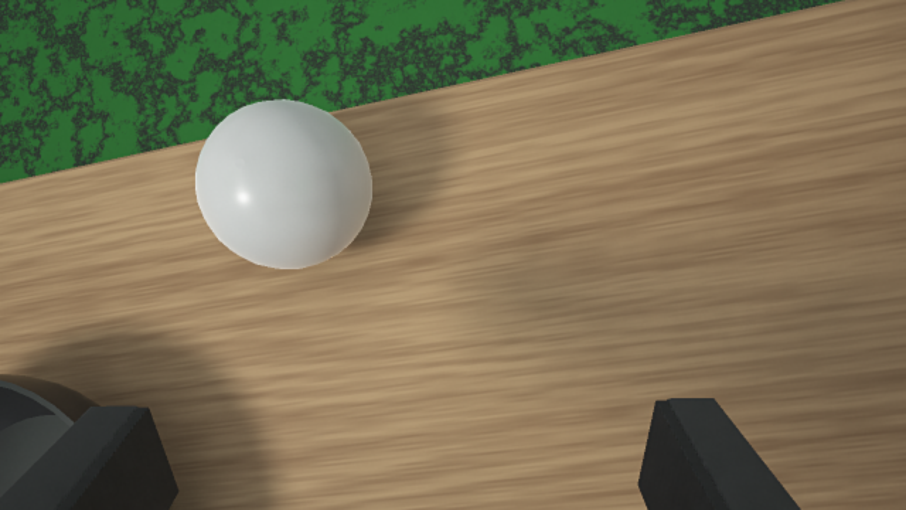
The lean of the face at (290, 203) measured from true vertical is 53°.
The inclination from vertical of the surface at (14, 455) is 90°.
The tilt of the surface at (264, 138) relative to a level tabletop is 22°.
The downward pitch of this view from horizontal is 79°.
